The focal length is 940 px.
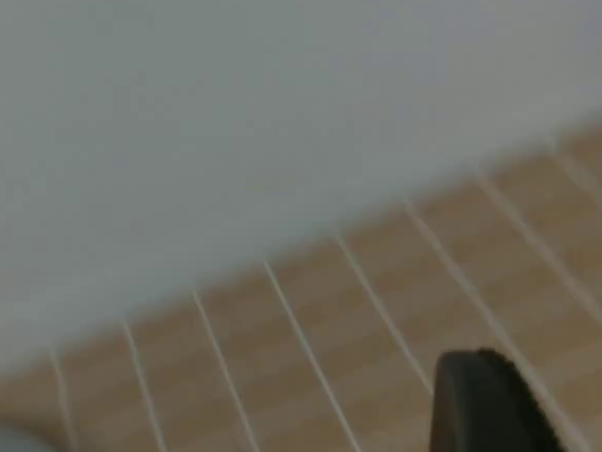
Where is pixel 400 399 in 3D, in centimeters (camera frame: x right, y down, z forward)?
(5.2, 9.2, 51.2)

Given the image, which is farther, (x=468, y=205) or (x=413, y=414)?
(x=468, y=205)

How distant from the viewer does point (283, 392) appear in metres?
0.531

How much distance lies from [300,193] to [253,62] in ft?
0.368

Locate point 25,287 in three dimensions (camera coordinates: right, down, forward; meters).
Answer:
(-0.171, 0.038, 0.574)

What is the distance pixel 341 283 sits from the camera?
0.577 m

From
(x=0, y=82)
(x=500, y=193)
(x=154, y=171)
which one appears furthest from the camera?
(x=500, y=193)

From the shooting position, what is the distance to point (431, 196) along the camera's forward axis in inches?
24.05

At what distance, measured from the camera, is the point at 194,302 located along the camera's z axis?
59.6 cm

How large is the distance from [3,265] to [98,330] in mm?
78

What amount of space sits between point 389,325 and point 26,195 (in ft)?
0.721

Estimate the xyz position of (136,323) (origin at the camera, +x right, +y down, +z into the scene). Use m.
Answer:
(-0.105, 0.062, 0.595)

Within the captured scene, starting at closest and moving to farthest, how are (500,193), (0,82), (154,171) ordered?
(0,82) → (154,171) → (500,193)

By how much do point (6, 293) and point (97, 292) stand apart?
0.191 feet

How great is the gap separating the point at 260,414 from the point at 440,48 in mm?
234

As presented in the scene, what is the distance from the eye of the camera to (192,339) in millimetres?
575

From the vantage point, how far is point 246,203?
0.588 metres

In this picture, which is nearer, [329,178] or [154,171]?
[154,171]

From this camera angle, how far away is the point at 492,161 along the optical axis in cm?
61.8

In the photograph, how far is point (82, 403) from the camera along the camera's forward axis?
0.560 m

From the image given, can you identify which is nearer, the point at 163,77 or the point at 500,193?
the point at 163,77

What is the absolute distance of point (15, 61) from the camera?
46.1 cm

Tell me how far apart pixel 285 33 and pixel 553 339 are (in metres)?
0.215
